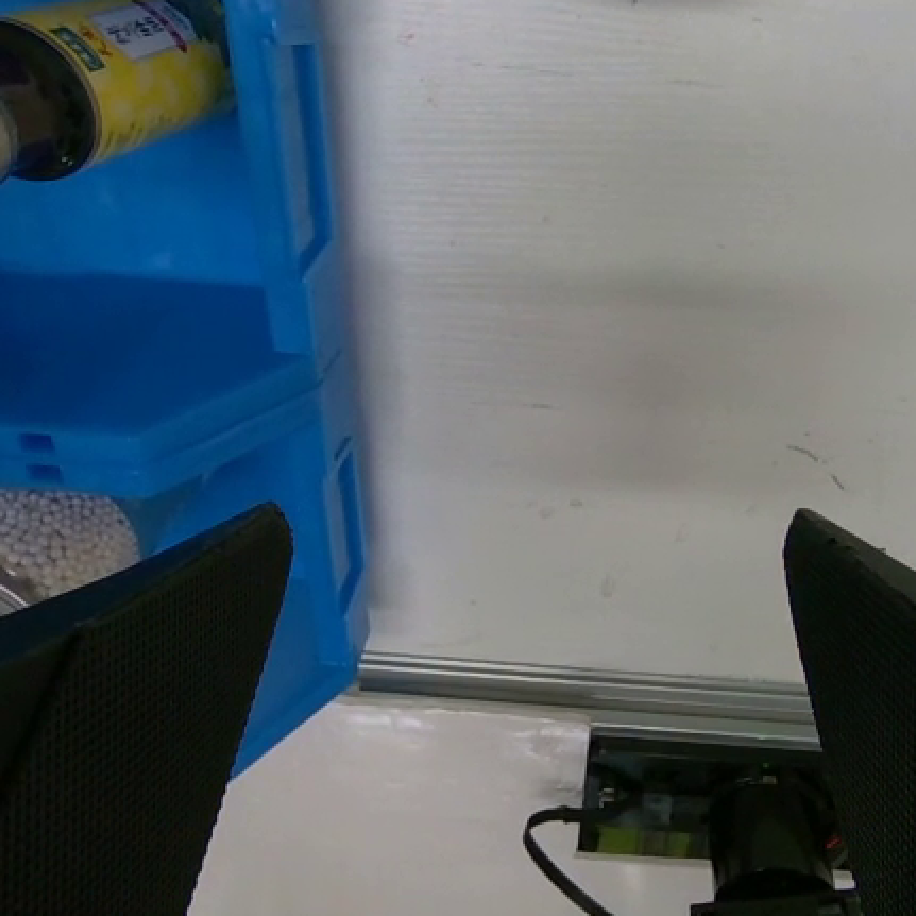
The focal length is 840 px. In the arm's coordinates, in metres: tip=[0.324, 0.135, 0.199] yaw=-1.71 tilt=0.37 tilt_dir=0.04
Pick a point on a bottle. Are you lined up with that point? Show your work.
Bottle: pixel (39, 94)
Going straight down, the gripper lands at: (591, 224)
Error right in the image ~ -0.119 m
Error up in the image ~ 0.062 m
Image right, in the arm's axes = (cos(yaw), sin(yaw)) = (cos(-1.71), sin(-1.71)) = (-0.139, -0.990)
Image up, in the arm's axes = (-sin(yaw), cos(yaw)) = (0.990, -0.139)
Move = error right * image right + error up * image up = -0.119 * (-0.139, -0.990) + 0.062 * (0.990, -0.139) = (0.078, 0.109) m
Target = tip + move = (0.324, 0.135) + (0.078, 0.109) = (0.402, 0.244) m
Length of the move = sqrt(0.078**2 + 0.109**2) = 0.134 m
Lined up (within 0.02 m)? 0.134 >= 0.02, so no
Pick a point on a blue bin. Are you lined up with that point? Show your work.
Blue bin: pixel (124, 328)
Going straight down, the gripper lands at: (591, 224)
Error right in the image ~ -0.164 m
Error up in the image ~ -0.027 m
Image right, in the arm's axes = (cos(yaw), sin(yaw)) = (cos(-1.71), sin(-1.71)) = (-0.139, -0.990)
Image up, in the arm's axes = (-sin(yaw), cos(yaw)) = (0.990, -0.139)
Move = error right * image right + error up * image up = -0.164 * (-0.139, -0.990) + (-0.027) * (0.990, -0.139) = (-0.004, 0.166) m
Target = tip + move = (0.324, 0.135) + (-0.004, 0.166) = (0.320, 0.301) m
Length of the move = sqrt((-0.004)**2 + 0.166**2) = 0.166 m
Lined up (within 0.02 m)? 0.166 >= 0.02, so no
